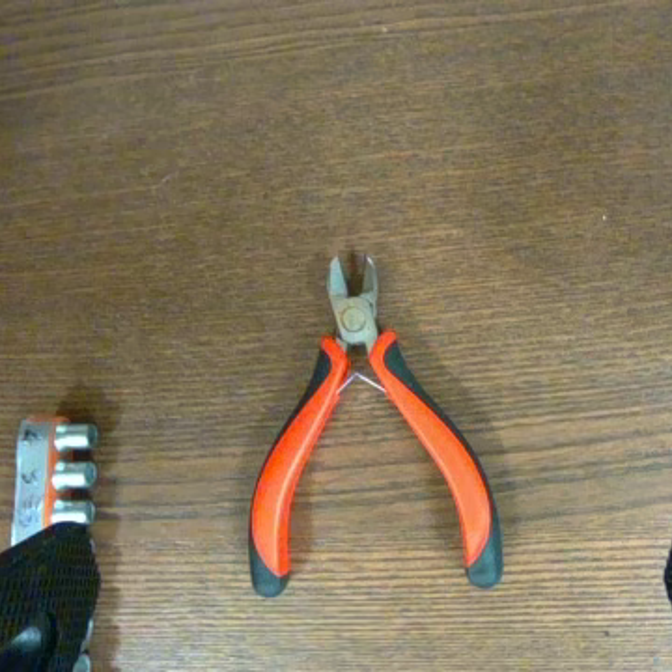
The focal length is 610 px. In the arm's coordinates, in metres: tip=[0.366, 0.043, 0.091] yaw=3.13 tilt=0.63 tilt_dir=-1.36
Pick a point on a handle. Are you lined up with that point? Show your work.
Handle: pixel (448, 448)
Going straight down, the gripper lands at: (432, 494)
Error right in the picture: about 0.006 m
Error up in the picture: about 0.014 m
Picture right, in the arm's axes = (cos(yaw), sin(yaw)) = (cos(3.13), sin(3.13)) = (-1.000, 0.012)
Picture up, in the arm's axes = (-sin(yaw), cos(yaw)) = (-0.012, -1.000)
Move = error right * picture right + error up * picture up = 0.006 * (-1.000, 0.012) + 0.014 * (-0.012, -1.000) = (-0.006, -0.014) m
Target = tip + move = (0.366, 0.043) + (-0.006, -0.014) = (0.360, 0.029) m
Distance to move = sqrt((-0.006)^2 + (-0.014)^2) = 0.015 m
Lined up (within 0.02 m)? 0.015 < 0.02, so yes
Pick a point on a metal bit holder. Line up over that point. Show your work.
Metal bit holder: pixel (55, 441)
Going straight down, the gripper lands at: (432, 494)
Error right in the picture: about -0.122 m
Error up in the picture: about 0.015 m
Picture right, in the arm's axes = (cos(yaw), sin(yaw)) = (cos(3.13), sin(3.13)) = (-1.000, 0.012)
Picture up, in the arm's axes = (-sin(yaw), cos(yaw)) = (-0.012, -1.000)
Move = error right * picture right + error up * picture up = -0.122 * (-1.000, 0.012) + 0.015 * (-0.012, -1.000) = (0.122, -0.016) m
Target = tip + move = (0.366, 0.043) + (0.122, -0.016) = (0.488, 0.027) m
Distance to move = sqrt(0.122^2 + (-0.016)^2) = 0.123 m
Lined up before the move (within 0.02 m)? 0.123 >= 0.02, so no
